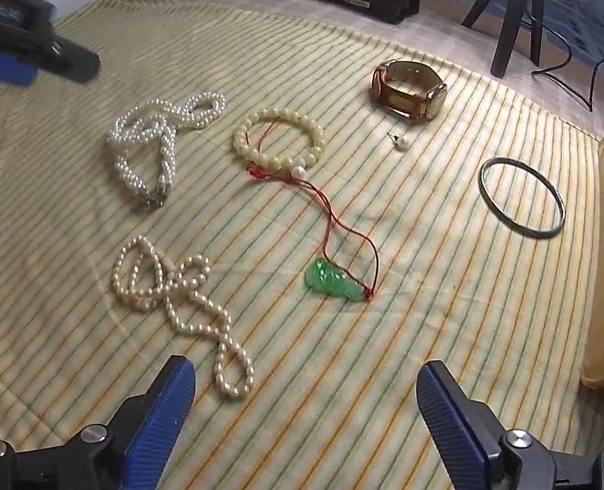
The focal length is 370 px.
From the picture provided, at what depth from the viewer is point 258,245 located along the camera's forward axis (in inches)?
7.49

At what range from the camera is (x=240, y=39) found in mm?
314

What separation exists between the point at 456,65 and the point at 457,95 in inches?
1.74

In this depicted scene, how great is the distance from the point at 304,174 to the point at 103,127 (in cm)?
16.1

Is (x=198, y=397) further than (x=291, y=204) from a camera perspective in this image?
No

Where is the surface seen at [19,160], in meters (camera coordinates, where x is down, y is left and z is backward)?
(-0.070, 0.223, -0.225)

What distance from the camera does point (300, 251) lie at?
0.19 meters

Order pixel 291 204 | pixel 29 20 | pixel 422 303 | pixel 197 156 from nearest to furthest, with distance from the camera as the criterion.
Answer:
pixel 29 20 → pixel 422 303 → pixel 291 204 → pixel 197 156

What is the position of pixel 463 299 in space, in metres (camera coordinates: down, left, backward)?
(0.028, -0.083, -0.177)

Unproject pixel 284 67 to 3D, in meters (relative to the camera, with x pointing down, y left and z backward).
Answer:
(-0.150, 0.014, -0.287)

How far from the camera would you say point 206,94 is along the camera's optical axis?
25.8cm

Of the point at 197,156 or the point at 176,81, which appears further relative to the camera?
the point at 176,81

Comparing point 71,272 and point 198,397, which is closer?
point 198,397

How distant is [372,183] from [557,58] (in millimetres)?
433

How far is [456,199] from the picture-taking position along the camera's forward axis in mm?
214

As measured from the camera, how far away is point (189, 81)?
273 mm

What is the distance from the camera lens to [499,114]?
0.888 ft

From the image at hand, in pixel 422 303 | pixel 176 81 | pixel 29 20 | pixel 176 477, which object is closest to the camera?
pixel 29 20

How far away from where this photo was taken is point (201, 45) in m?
0.31

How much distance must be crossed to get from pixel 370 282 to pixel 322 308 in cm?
2.8

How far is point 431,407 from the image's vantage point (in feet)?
0.33

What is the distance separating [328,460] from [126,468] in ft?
0.32

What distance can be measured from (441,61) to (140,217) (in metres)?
0.29
